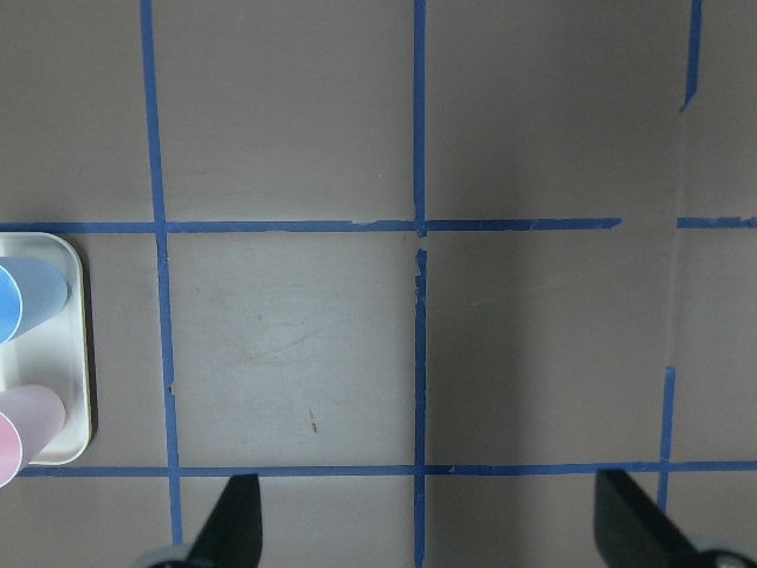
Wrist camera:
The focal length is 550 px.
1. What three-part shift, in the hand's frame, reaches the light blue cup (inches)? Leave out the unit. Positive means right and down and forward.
[-11.8, -0.9, 11.4]
